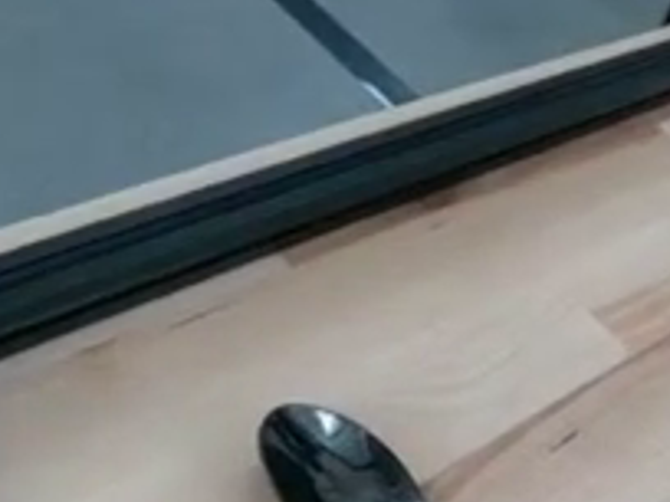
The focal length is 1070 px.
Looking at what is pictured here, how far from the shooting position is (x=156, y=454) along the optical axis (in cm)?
29.4

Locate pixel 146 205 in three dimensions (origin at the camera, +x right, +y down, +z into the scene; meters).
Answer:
(-0.056, -0.013, 0.340)

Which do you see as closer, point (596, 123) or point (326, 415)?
point (326, 415)

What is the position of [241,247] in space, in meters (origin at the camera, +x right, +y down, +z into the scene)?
(-0.028, 0.000, 0.348)

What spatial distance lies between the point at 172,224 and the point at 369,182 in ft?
0.239

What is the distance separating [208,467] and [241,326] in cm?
5.3

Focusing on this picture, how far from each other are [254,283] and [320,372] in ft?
0.126

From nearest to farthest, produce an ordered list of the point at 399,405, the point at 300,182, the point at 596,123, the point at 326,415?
the point at 326,415
the point at 399,405
the point at 300,182
the point at 596,123

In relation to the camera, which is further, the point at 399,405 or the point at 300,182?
the point at 300,182

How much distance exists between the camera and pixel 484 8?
2.136 m

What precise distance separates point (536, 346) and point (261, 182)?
0.346 ft

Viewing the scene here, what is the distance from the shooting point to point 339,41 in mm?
1936

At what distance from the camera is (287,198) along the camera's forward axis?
1.171 ft

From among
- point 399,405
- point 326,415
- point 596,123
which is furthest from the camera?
point 596,123

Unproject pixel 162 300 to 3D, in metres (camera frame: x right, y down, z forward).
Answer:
(-0.051, 0.016, 0.333)

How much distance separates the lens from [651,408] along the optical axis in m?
0.345

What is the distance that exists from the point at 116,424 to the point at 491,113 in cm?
19.7

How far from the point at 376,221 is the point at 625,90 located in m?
0.151

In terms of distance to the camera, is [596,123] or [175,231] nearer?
[175,231]

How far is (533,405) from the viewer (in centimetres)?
33.5

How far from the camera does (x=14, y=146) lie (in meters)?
1.574

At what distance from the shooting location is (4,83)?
1.659 metres

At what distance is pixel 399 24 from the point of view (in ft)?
6.605
